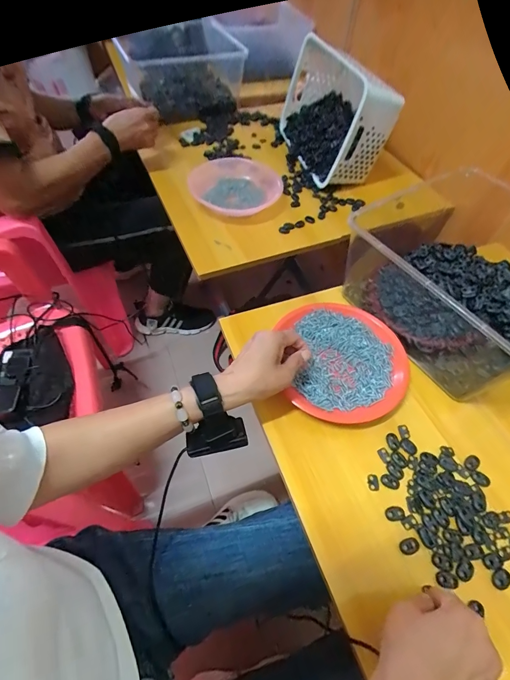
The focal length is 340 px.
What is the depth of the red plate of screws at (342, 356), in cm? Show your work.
Endpoints: (286, 391), (407, 391)
Actual size ≈ 17.5 cm
Size in pixels = 407 − 286 = 121 px
Depth = focal length × actual size ÷ size in pixels = 340 × 17.5 ÷ 121 = 49.2 cm
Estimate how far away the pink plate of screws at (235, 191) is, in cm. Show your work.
Endpoints: (188, 186), (283, 186)
Actual size ≈ 20.8 cm
Size in pixels = 283 − 188 = 95 px
Depth = focal length × actual size ÷ size in pixels = 340 × 20.8 ÷ 95 = 74.4 cm
